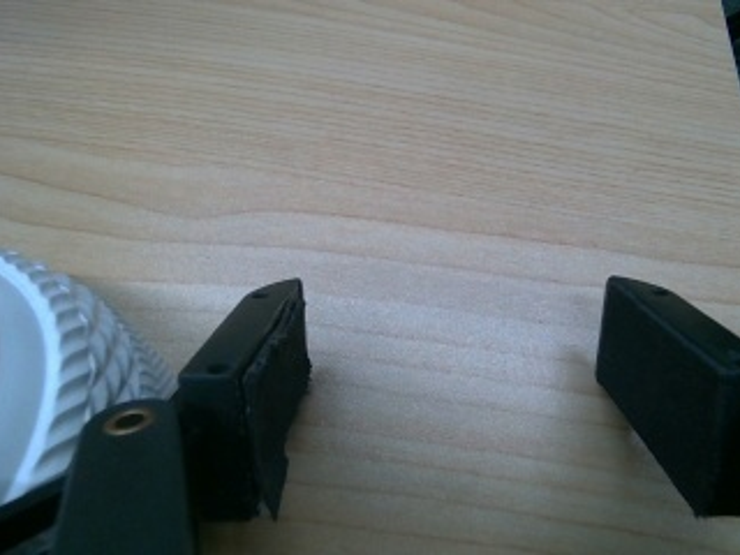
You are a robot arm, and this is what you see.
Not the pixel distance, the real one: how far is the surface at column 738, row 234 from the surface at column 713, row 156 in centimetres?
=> 2.7 cm
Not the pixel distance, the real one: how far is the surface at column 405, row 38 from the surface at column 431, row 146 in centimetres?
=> 5.0 cm
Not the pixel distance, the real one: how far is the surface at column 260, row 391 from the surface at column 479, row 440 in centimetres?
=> 5.2 cm
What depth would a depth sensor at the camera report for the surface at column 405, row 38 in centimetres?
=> 16.8 cm
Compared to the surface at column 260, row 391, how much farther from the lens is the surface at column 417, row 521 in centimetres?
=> 2.4 cm
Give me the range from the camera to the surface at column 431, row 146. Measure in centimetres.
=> 14.4 cm
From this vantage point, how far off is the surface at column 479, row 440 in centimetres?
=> 10.3 cm
